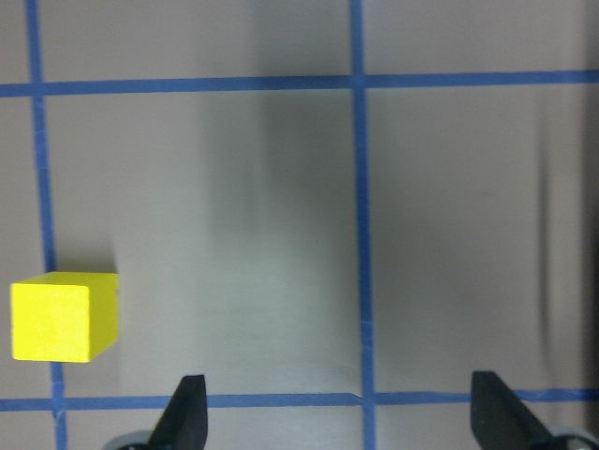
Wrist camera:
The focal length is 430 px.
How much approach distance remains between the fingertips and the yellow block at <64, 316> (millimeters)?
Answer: 139 mm more.
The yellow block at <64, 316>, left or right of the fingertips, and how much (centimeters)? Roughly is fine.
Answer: Maybe 18 cm left.
